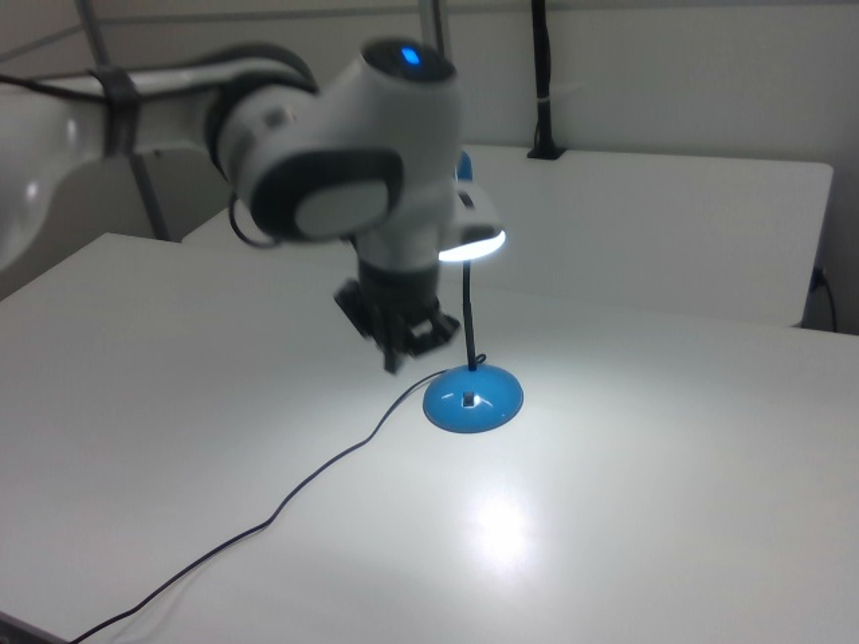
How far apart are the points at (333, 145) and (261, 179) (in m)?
0.05
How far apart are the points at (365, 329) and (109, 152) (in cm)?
29.9
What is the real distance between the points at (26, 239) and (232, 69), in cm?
20.2
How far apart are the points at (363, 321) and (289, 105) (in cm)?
27.2
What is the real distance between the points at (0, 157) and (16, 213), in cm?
3.3
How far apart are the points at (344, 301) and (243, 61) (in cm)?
25.5
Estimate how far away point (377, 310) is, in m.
0.76
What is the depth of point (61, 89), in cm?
54.4
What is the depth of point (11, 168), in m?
0.47
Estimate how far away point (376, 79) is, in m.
0.56
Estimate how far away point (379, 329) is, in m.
0.78
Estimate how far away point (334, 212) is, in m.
0.58
